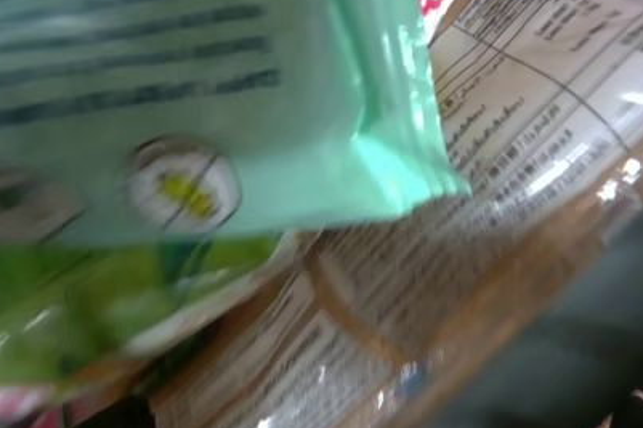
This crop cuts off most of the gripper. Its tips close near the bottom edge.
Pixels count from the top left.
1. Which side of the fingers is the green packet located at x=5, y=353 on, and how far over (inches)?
For the green packet located at x=5, y=353: 2.2 inches left.
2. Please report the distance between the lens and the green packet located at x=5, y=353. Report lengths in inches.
3.2 inches from the camera.
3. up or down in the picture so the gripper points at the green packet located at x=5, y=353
In the picture, up.
